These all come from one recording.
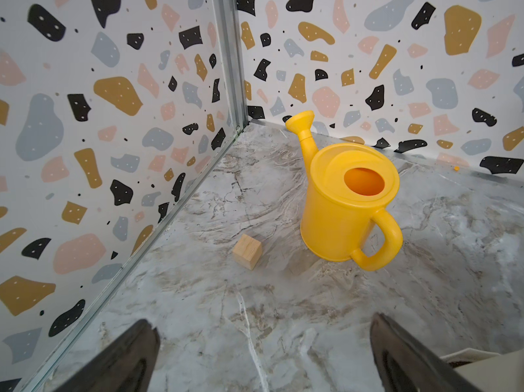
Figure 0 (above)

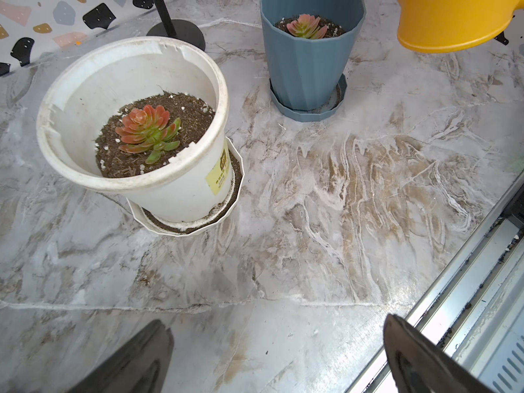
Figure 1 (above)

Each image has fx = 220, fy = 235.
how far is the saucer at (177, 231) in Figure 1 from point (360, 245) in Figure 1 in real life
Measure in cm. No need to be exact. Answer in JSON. {"answer_cm": 25}
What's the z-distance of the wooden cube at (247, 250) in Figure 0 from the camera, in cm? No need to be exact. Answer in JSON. {"answer_cm": 29}
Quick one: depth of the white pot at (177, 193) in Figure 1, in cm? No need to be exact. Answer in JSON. {"answer_cm": 23}
